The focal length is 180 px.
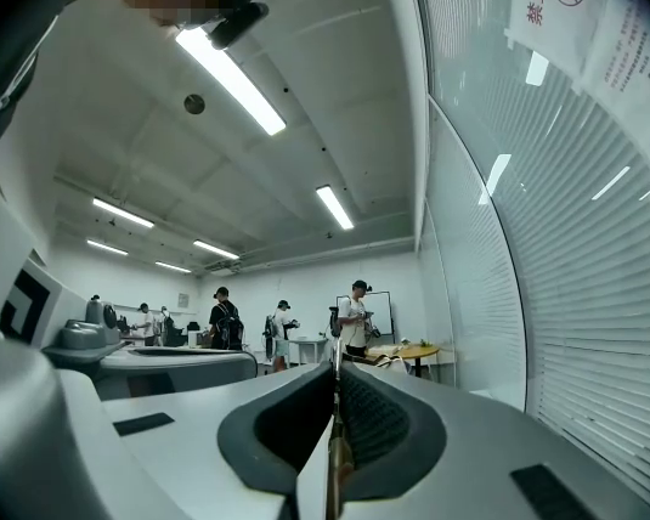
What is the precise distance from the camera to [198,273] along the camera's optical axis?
636.3 cm

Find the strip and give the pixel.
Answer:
[334, 453]

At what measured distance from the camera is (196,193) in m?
3.326

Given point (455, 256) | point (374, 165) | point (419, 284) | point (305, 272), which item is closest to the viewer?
point (455, 256)

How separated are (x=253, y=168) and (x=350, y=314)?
2.884 metres

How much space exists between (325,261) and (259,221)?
1.970 m

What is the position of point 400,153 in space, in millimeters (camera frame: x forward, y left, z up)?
(2570, -1167, 1700)

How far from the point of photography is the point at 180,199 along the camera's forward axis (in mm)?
3351

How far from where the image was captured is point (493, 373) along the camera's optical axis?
544mm

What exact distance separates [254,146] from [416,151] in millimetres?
2300

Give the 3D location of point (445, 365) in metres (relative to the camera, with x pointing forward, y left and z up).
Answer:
(1.596, -1.316, -1.146)

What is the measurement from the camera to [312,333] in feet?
14.076

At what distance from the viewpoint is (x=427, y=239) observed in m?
2.144

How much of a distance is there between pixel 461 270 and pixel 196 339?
11.444 ft

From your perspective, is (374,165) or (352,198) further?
(352,198)

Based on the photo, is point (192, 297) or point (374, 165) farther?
point (192, 297)

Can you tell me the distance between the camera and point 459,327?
1107mm

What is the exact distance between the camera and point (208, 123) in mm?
2048
